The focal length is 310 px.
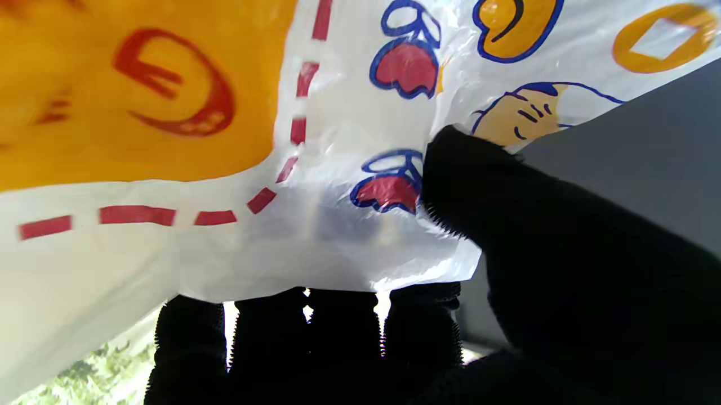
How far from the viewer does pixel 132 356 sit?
32.3 cm

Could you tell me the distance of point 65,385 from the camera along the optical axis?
28.8 centimetres

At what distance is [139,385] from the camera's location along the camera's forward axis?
1.046ft
